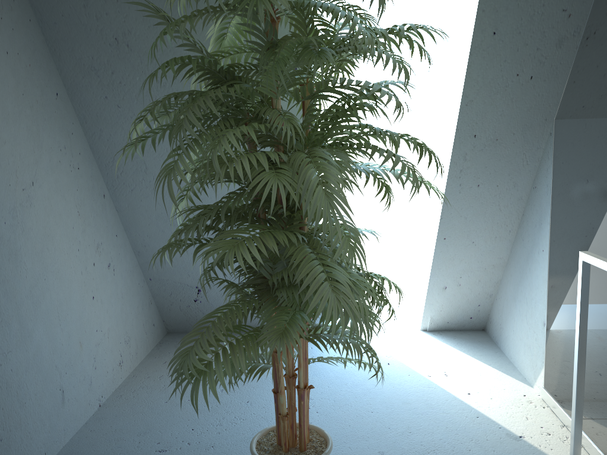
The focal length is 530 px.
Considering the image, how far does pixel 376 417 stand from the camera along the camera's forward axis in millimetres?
2472

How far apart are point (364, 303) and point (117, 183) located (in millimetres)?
1875

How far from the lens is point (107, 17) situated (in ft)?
7.02

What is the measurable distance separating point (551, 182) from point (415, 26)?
4.27 ft

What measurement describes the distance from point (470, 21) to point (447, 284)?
1656 mm

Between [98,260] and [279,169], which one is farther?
[98,260]

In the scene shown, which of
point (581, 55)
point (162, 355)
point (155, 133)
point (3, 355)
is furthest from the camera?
point (162, 355)

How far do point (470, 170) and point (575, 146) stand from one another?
1.74 ft

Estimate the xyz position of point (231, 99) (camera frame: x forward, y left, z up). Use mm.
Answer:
(1593, 218, 387)

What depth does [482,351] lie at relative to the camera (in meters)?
3.24

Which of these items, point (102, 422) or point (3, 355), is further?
point (102, 422)

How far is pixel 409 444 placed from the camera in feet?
7.37

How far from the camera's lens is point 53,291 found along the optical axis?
2246 millimetres

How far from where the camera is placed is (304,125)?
1.55 metres

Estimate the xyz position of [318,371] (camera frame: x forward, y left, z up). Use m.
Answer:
(3.01, -0.09, -0.83)

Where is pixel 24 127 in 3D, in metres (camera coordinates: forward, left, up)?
(2.05, 1.09, 0.39)

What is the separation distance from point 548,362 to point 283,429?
1482 millimetres

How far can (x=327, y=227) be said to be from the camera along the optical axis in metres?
1.44

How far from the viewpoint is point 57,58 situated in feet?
7.46

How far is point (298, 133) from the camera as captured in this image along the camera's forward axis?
1735 mm

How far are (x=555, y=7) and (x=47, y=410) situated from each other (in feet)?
8.59

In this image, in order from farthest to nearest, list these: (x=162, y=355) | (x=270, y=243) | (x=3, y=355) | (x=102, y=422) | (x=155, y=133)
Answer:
(x=162, y=355) > (x=102, y=422) > (x=3, y=355) > (x=155, y=133) > (x=270, y=243)

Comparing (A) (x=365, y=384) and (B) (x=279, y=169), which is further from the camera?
(A) (x=365, y=384)
